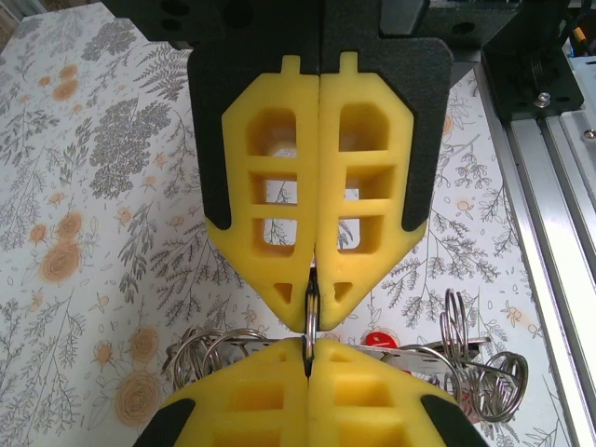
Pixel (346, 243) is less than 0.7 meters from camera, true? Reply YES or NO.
YES

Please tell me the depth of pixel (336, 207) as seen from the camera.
About 0.080 meters from the camera.

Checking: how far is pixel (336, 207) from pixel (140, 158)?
~0.395 meters

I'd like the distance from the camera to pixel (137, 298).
Pixel (137, 298) sits about 0.333 meters away.

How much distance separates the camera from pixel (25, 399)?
Pixel (25, 399) sits about 0.309 meters away.

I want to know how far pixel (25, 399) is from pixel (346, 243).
Around 0.308 meters, point to point.

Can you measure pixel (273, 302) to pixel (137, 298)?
I'd say 0.288 meters.

